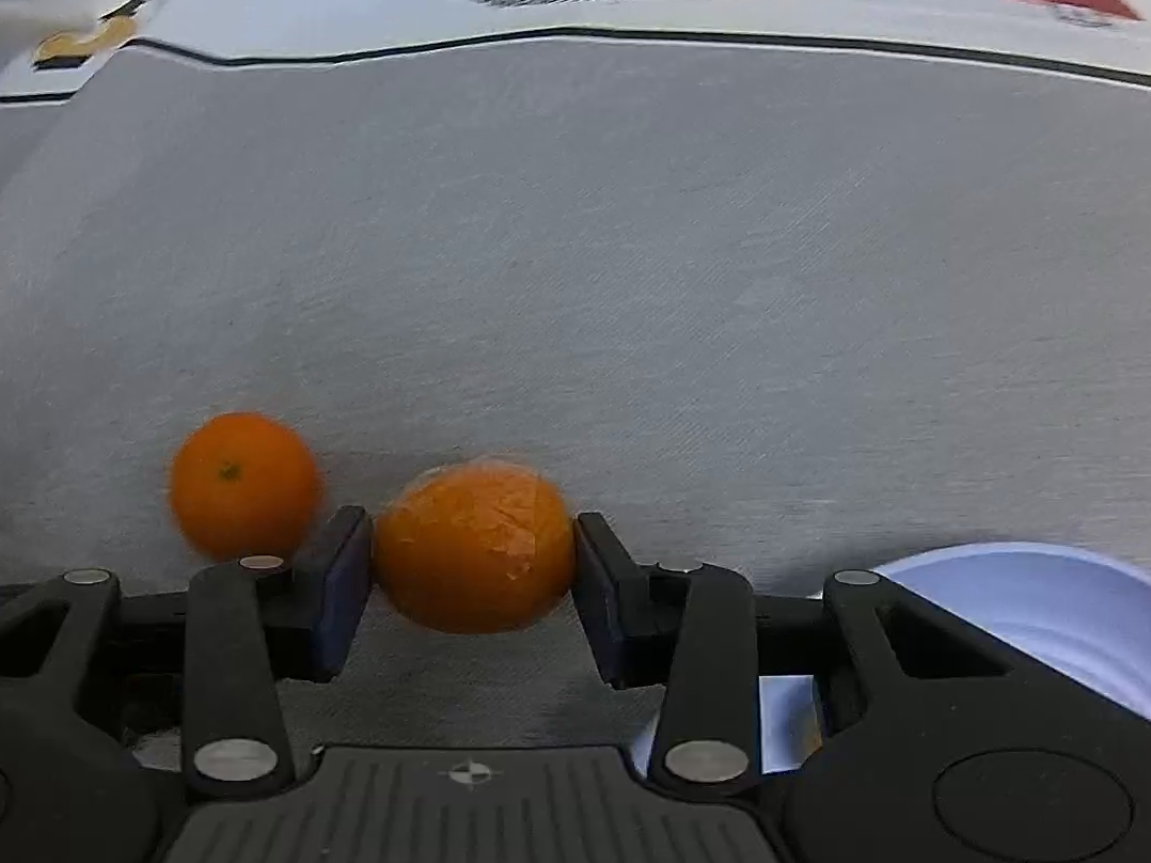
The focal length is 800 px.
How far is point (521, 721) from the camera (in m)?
0.17
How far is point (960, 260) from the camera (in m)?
0.21
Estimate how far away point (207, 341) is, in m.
0.24
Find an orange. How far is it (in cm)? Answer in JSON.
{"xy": [477, 543], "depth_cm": 13.2}
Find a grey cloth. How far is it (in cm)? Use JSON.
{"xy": [798, 316], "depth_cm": 21.3}
